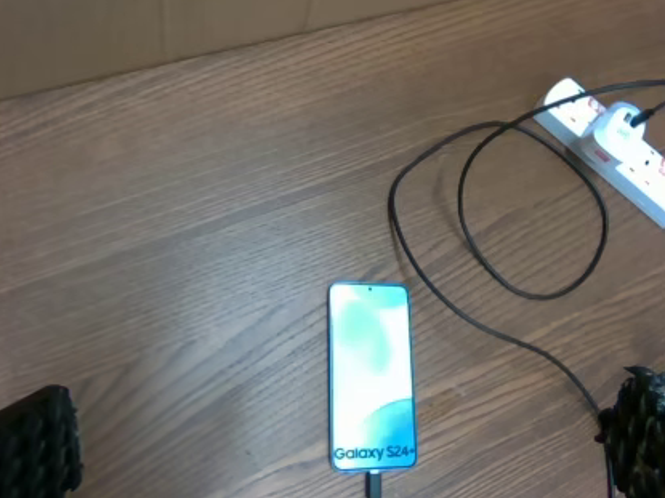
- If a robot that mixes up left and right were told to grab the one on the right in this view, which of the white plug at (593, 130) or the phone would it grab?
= the phone
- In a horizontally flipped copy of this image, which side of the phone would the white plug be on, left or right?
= left
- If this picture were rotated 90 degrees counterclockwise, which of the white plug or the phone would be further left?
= the white plug
